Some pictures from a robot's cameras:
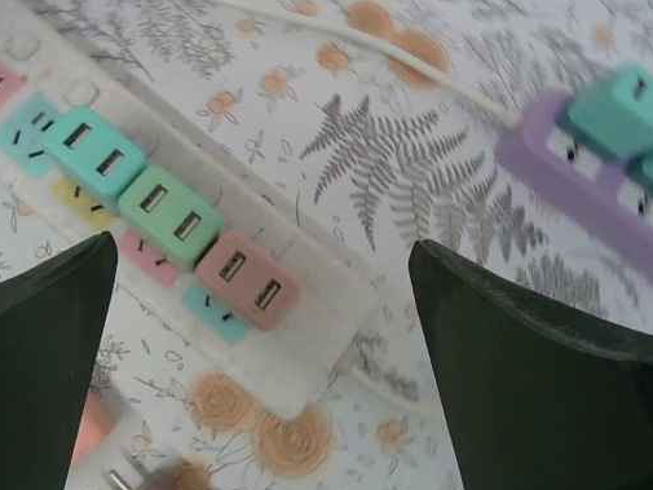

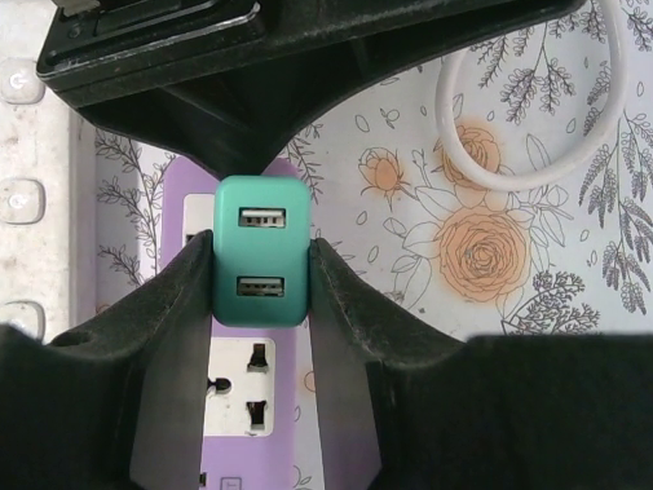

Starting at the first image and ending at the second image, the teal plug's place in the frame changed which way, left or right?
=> right
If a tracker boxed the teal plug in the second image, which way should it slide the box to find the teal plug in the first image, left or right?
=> left
